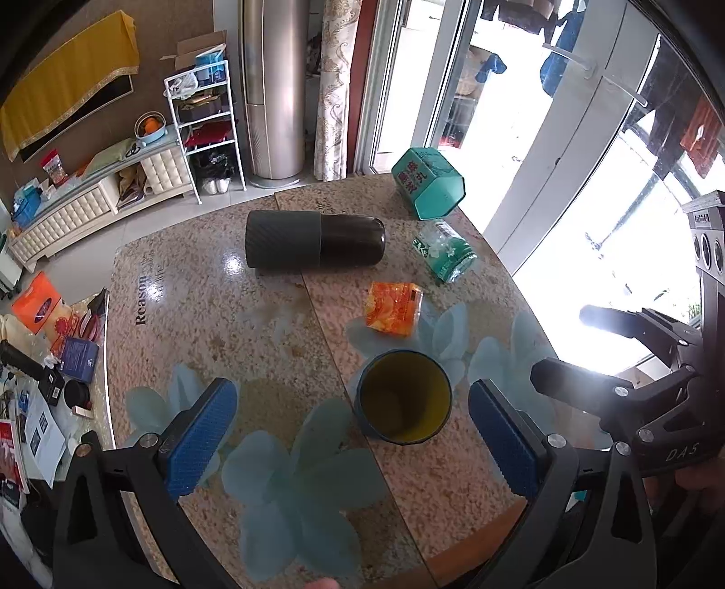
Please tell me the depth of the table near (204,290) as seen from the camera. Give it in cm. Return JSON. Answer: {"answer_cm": 34.9}
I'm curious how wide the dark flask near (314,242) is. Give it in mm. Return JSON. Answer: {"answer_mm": 76}
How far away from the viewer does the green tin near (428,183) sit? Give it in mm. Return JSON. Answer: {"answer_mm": 385}
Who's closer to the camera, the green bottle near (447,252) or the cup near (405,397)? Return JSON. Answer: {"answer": "cup"}
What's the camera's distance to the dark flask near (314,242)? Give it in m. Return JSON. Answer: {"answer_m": 0.326}
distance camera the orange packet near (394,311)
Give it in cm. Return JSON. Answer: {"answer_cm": 30.0}
